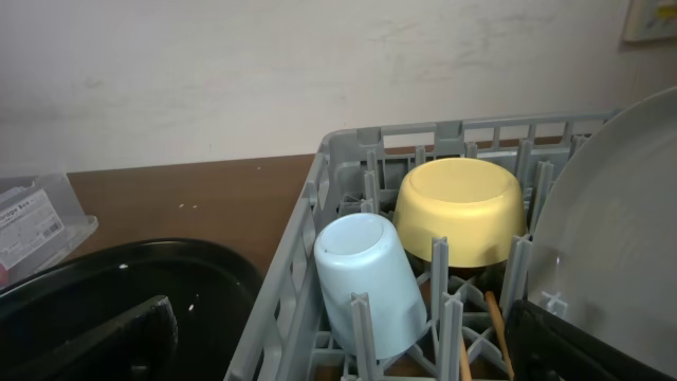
From the camera, how far is the point at (588, 64)? A rough figure will do.
Answer:
approximately 526 millimeters
Camera-to-point at (105, 215) range? A rough figure will do.
Answer:
approximately 546 millimeters
Which of the point at (128, 233) or the point at (140, 88) is the shorter distance from the camera?
Answer:
the point at (128, 233)
Tell me the distance from the viewpoint to the point at (554, 289). A rough figure will do.
Answer:
approximately 251 millimeters
what is distance between the point at (588, 64) and the point at (140, 88)
A rough figure will do.
Answer:
approximately 761 millimeters
